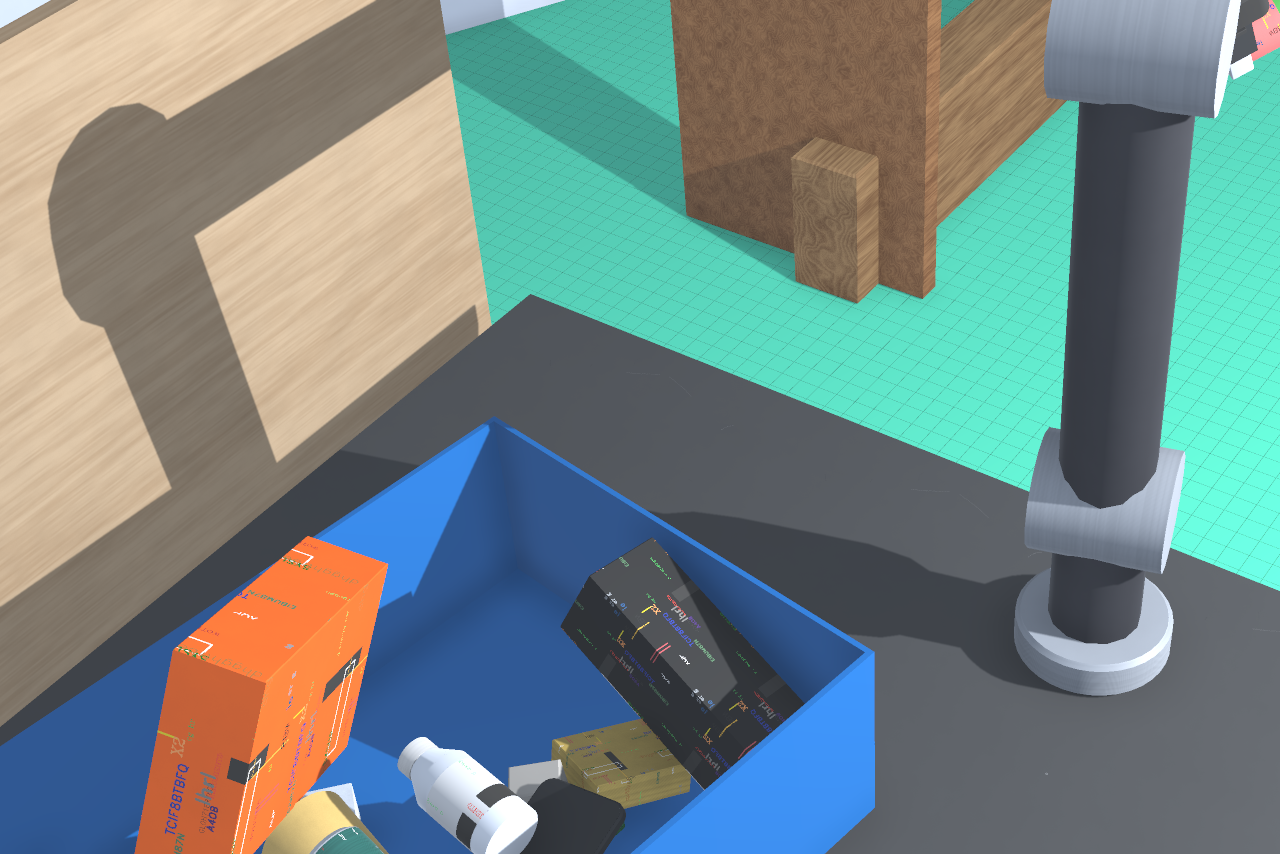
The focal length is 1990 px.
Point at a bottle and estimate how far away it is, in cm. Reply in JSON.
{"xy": [467, 799], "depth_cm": 136.8}
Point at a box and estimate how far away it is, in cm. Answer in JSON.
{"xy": [678, 661], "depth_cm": 143.9}
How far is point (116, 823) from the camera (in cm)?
149.6
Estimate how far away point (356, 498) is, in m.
1.813
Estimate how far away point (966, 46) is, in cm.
311.8
